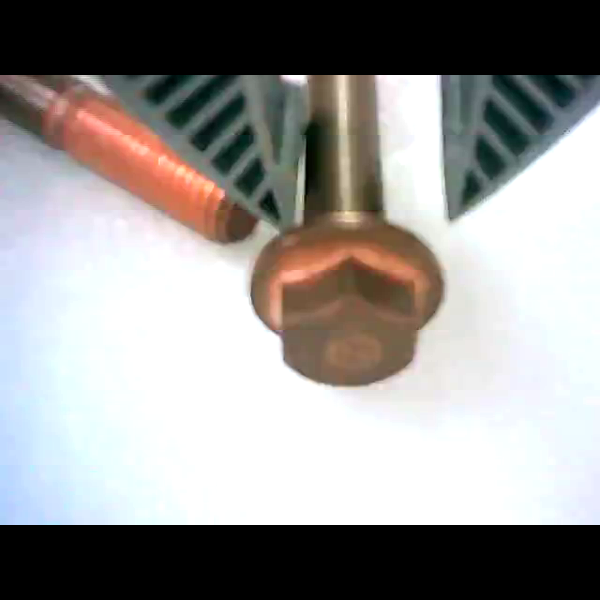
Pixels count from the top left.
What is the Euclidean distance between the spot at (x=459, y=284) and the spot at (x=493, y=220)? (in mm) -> 24
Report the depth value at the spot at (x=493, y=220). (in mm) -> 138
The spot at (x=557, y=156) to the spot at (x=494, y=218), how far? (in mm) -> 25
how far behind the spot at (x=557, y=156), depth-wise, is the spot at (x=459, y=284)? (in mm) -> 23
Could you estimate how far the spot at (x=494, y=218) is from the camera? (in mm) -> 138
